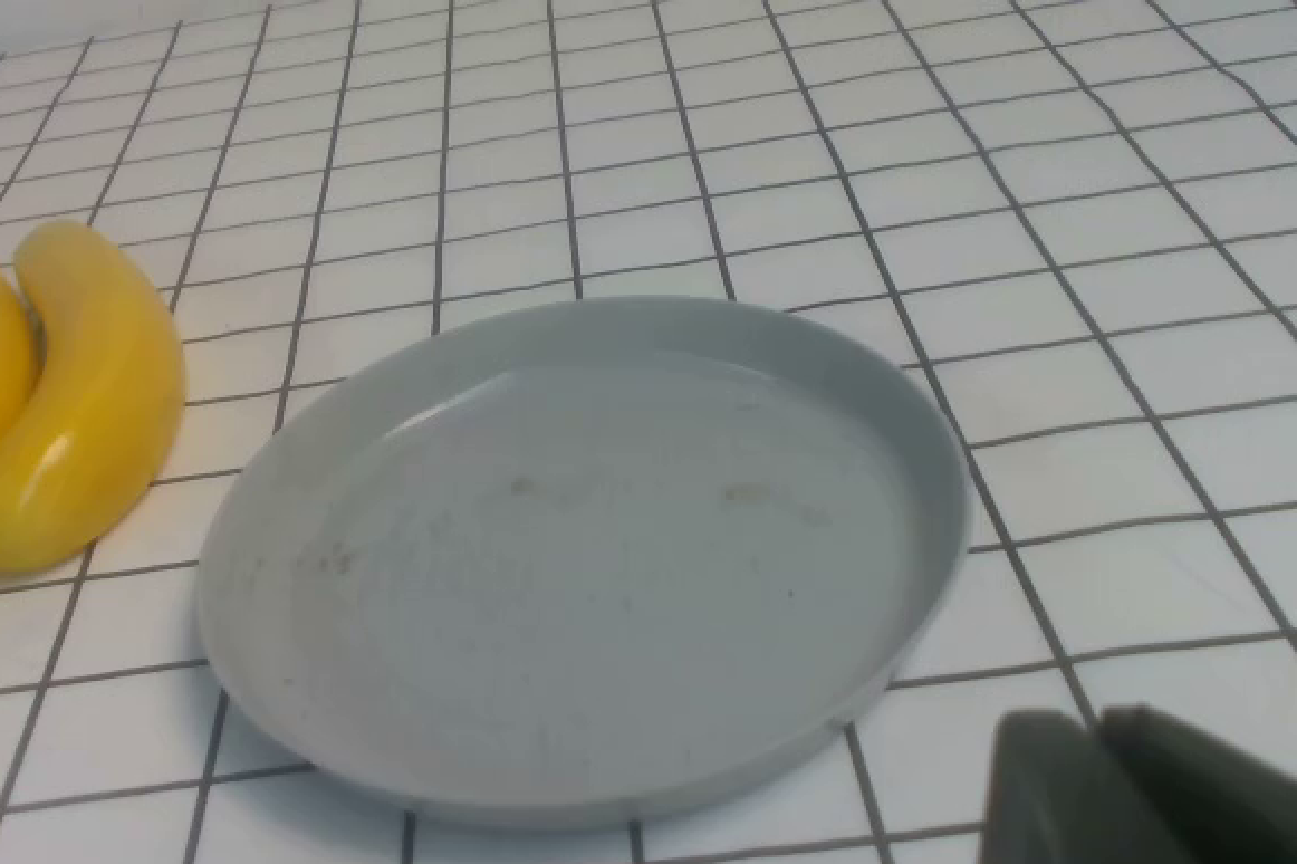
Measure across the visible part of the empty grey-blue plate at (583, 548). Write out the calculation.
Physical size: about 19.0 cm
Edges: (202, 562), (958, 562)
Size in pixels = 958 - 202 = 756 px
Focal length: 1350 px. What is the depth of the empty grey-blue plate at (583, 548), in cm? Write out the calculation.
Distance = focal length * physical size / size in pixels = 1350 * 19.0 / 756 = 33.9 cm
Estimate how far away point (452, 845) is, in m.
0.294
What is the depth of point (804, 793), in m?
0.288
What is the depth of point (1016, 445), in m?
0.362
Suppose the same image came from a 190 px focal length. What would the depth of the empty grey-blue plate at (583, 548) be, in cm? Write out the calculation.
Distance = focal length * physical size / size in pixels = 190 * 19.0 / 756 = 4.8 cm
